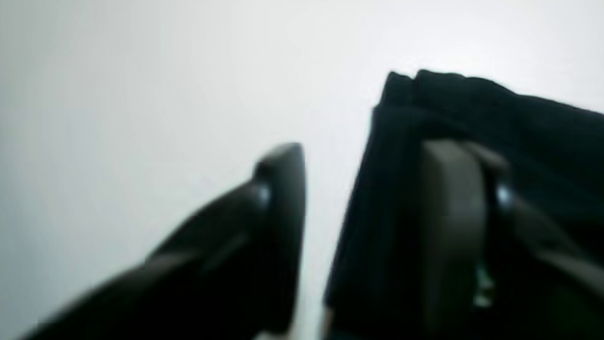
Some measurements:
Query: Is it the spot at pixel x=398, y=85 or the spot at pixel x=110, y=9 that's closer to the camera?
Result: The spot at pixel x=398, y=85.
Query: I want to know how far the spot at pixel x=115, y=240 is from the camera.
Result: 19.3 cm.
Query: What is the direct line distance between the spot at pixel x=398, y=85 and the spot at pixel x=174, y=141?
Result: 9.8 cm.
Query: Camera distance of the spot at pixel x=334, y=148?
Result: 18.6 cm.
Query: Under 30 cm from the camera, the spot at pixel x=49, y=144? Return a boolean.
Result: True
